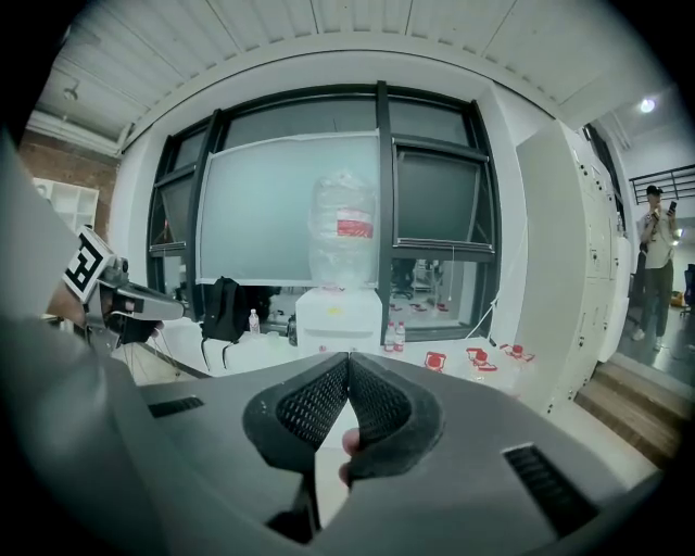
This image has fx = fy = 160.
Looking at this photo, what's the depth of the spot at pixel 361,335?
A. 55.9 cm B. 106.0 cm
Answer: A
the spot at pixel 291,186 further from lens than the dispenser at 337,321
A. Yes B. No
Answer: A
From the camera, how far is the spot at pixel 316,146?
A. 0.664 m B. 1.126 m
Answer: B
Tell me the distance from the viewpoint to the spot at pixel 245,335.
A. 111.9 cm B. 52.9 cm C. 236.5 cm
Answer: A
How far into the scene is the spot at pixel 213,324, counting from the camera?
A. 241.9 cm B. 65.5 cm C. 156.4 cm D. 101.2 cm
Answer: D
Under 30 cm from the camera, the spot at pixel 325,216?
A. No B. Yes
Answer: A
